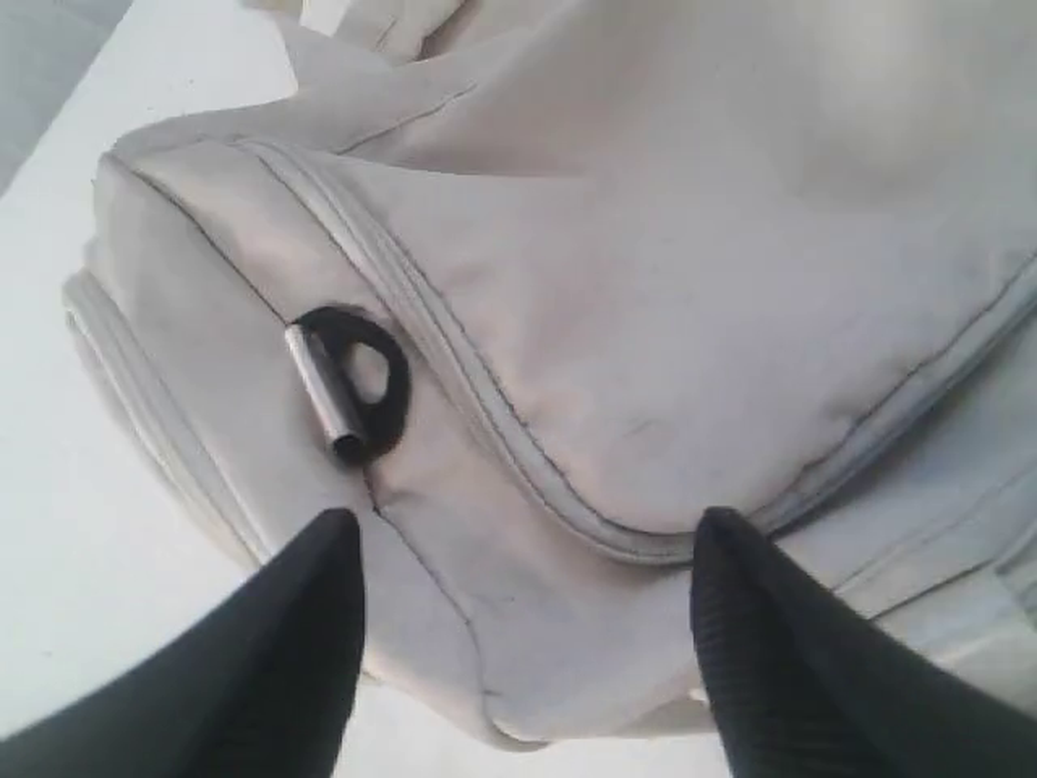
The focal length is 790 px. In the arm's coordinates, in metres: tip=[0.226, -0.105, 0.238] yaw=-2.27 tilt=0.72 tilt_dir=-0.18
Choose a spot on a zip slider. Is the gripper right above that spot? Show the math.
Zip slider: at (362, 430)
Spot straight below the gripper: (647, 564)
Offset right in the picture ≈ -0.054 m
Offset up in the picture ≈ 0.028 m
Picture right, in the arm's axes = (cos(yaw), sin(yaw)) = (cos(-2.27), sin(-2.27)) = (-0.644, -0.765)
Picture up, in the arm's axes = (-sin(yaw), cos(yaw)) = (0.765, -0.644)
Move = offset right * picture right + offset up * picture up = -0.054 * (-0.644, -0.765) + 0.028 * (0.765, -0.644) = (0.056, 0.023) m
Goal = tip + move = (0.226, -0.105) + (0.056, 0.023) = (0.282, -0.082) m
Length of the move = sqrt(0.056^2 + 0.023^2) = 0.061 m
Lined up (within 0.02 m)? 0.061 >= 0.02, so no
